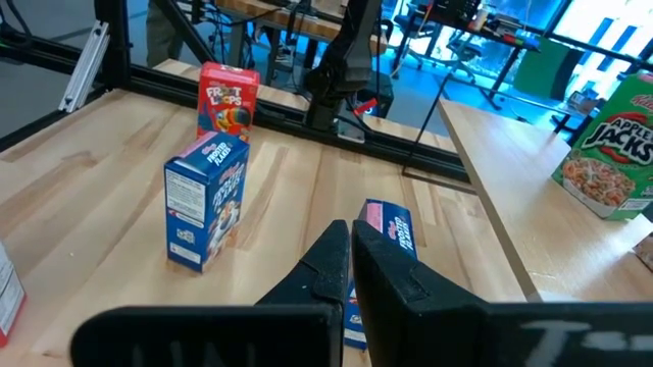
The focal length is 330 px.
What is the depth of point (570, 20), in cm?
353.7
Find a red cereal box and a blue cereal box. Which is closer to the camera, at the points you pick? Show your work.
Red cereal box: at (228, 82), depth ≈ 43.0 cm
Blue cereal box: at (205, 171), depth ≈ 26.3 cm
Depths: 26.3 < 43.0
Answer: blue cereal box
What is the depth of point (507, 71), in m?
3.645
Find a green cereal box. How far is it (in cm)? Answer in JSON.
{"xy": [604, 172], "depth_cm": 32.9}
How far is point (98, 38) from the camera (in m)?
0.512
